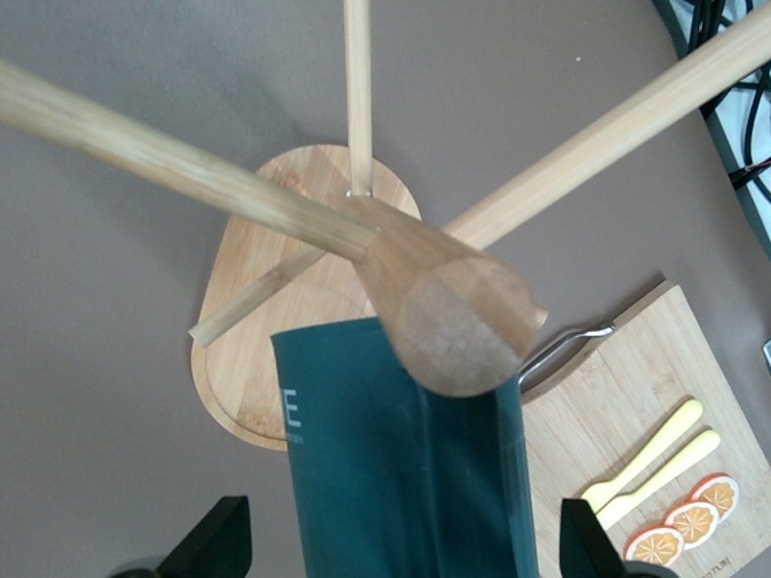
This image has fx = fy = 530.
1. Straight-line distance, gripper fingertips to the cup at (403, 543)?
3.9 centimeters
